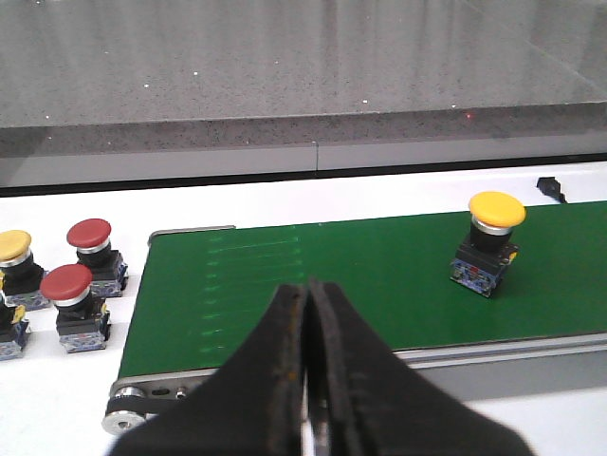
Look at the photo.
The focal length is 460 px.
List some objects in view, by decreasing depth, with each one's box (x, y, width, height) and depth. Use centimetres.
- small black object: [536, 177, 31, 26], 59.4 cm
- small black object: [0, 292, 28, 69], 39.3 cm
- green board: [119, 202, 488, 176], 37.1 cm
- small black object: [111, 280, 421, 176], 11.0 cm

